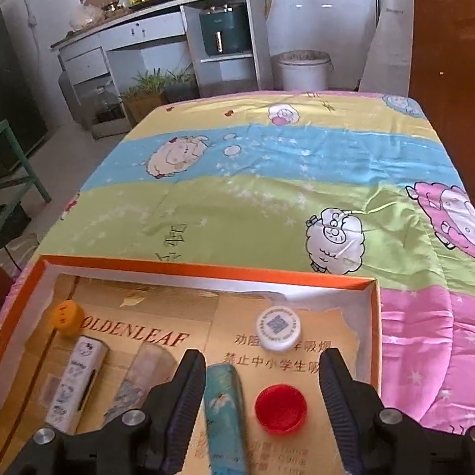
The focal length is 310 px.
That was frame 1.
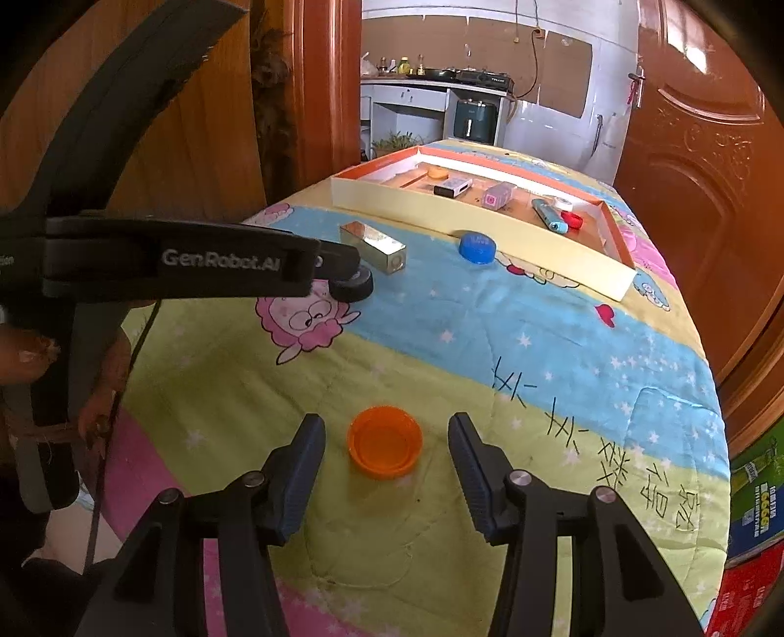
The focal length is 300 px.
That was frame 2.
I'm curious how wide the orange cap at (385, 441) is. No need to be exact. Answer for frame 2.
The width of the orange cap at (385, 441) is 3 cm.
